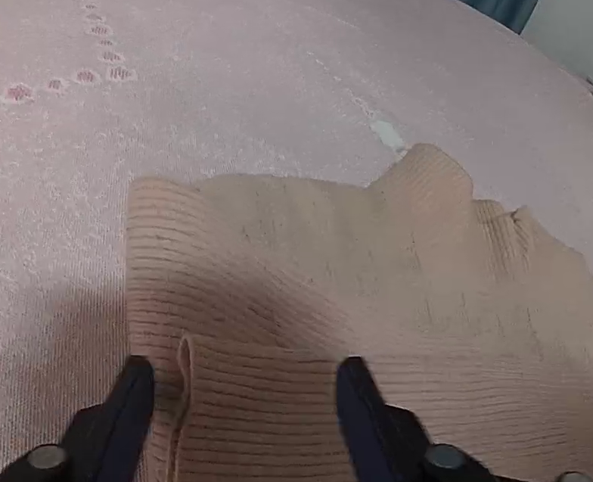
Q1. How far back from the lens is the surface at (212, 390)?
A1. 11.8 cm.

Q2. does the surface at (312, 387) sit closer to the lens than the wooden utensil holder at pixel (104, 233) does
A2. I can't answer that: there isn't a wooden utensil holder in the photo.

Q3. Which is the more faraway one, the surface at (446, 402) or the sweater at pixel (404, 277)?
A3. The sweater at pixel (404, 277) is farther.

